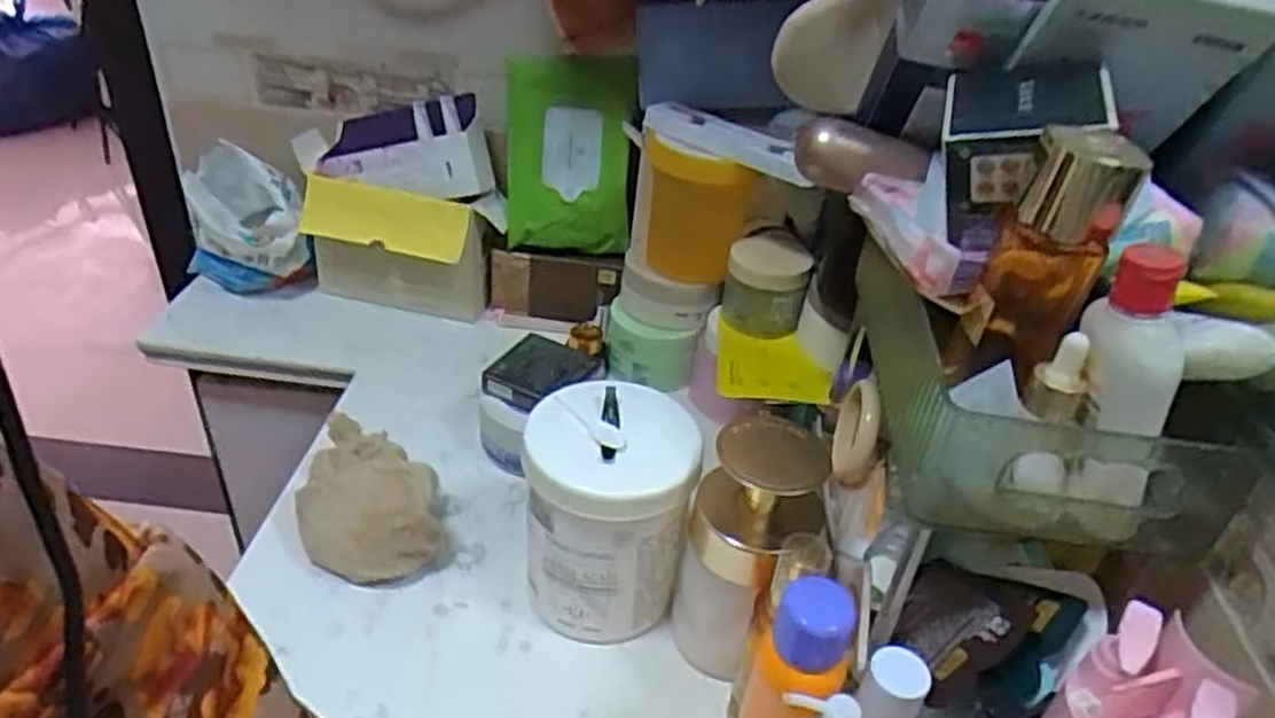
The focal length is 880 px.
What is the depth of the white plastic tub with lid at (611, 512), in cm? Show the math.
Endpoints: (611, 381), (611, 644)
True span ~ 17.1 cm
Apparent span = 644 - 381 = 263 px
Distance = focal length * true span / apparent span = 880 * 17.1 / 263 = 57.2 cm
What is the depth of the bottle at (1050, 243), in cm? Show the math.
Endpoints: (1082, 128), (957, 383)
True span ~ 13.2 cm
Apparent span = sqrt((1082 - 957)**2 + (383 - 128)**2) = 284 px
Distance = focal length * true span / apparent span = 880 * 13.2 / 284 = 40.9 cm
